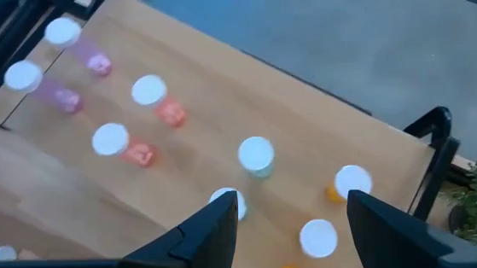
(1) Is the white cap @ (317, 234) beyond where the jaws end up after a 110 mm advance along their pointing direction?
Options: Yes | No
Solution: No
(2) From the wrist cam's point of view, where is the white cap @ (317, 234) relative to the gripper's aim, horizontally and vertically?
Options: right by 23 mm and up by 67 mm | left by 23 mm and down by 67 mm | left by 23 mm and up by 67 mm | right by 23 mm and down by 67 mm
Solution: right by 23 mm and down by 67 mm
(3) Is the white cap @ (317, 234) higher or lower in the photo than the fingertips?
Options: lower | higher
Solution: lower
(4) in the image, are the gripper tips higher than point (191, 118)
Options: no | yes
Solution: no
